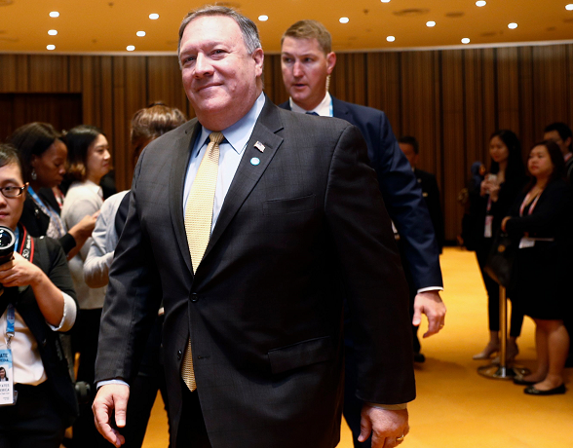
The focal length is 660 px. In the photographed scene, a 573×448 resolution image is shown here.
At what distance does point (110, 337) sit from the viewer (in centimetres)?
167

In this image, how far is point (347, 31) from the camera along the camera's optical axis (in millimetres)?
12394

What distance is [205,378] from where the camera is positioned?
1527mm

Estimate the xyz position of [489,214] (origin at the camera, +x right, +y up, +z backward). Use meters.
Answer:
(1.64, 0.07, -5.34)

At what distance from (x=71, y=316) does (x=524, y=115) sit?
1380 centimetres

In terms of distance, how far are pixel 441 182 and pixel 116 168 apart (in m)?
7.19

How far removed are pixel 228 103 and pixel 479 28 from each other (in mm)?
11841

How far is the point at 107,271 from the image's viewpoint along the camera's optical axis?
108 inches

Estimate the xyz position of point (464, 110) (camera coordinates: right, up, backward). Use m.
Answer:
(3.90, 2.49, -14.55)

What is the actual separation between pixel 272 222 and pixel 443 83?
1383 centimetres

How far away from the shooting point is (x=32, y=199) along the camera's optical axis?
3.23 metres

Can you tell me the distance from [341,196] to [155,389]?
1350mm

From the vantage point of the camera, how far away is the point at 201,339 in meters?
1.54

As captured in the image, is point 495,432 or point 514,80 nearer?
point 495,432

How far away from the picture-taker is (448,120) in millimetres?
14587

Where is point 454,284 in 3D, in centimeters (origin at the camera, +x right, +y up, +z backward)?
(236, -86, -932)

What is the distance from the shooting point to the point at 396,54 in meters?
14.6

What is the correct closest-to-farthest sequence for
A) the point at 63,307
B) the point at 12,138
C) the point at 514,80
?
the point at 63,307 → the point at 12,138 → the point at 514,80

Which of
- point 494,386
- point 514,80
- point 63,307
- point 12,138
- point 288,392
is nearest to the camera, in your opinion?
point 288,392

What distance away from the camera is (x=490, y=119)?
14478 millimetres

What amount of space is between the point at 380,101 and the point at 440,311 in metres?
12.8

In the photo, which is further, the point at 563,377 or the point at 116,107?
the point at 116,107

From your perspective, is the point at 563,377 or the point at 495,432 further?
the point at 563,377
